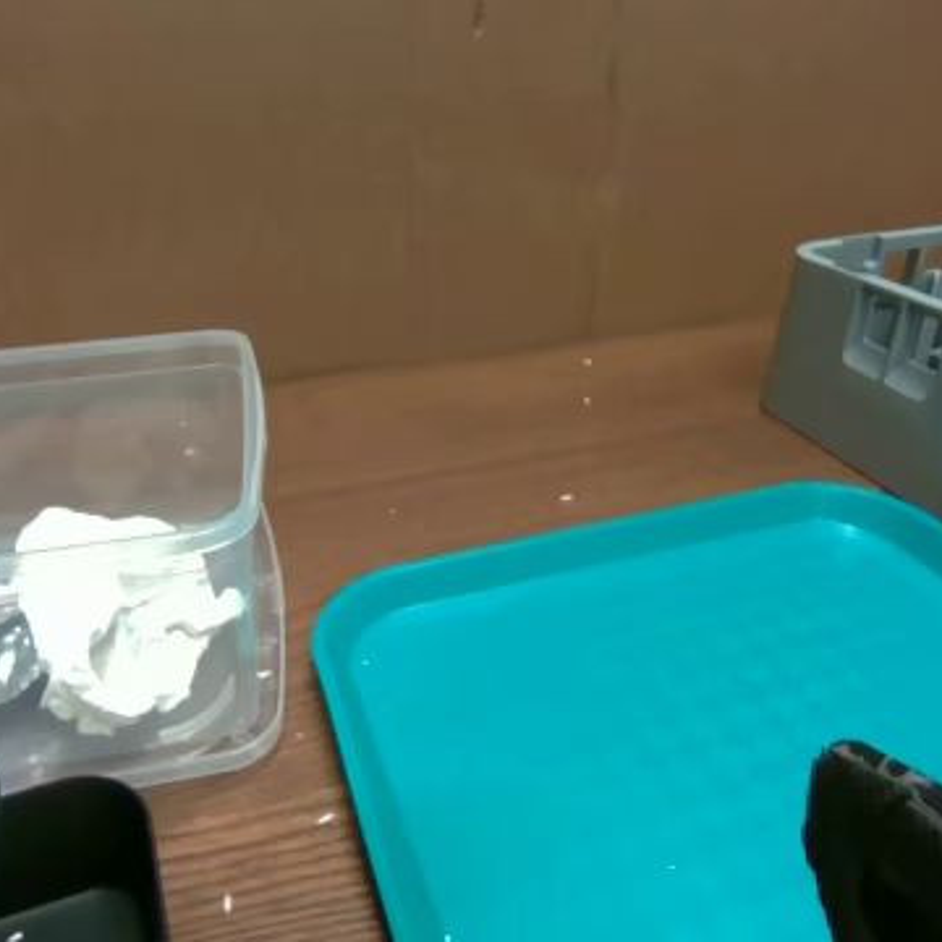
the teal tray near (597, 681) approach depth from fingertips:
19.8 centimetres.
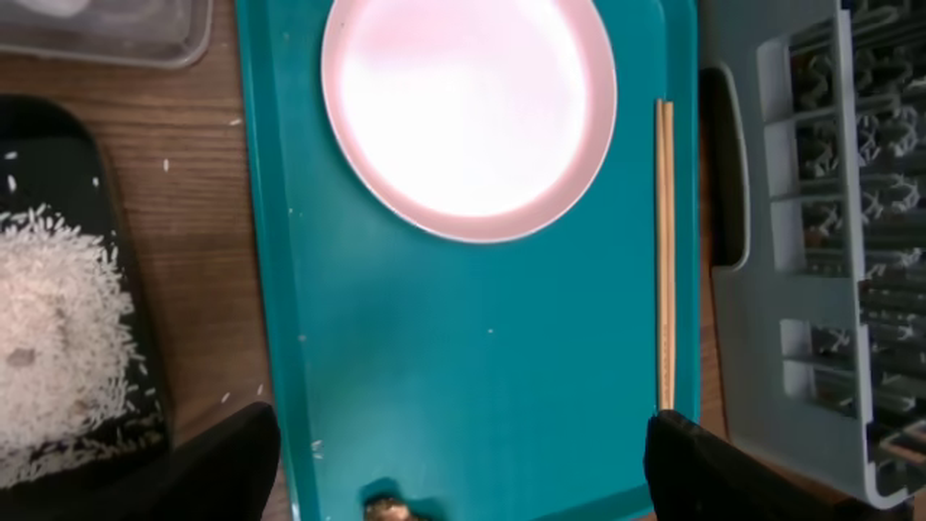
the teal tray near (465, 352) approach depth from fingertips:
18.2 centimetres.
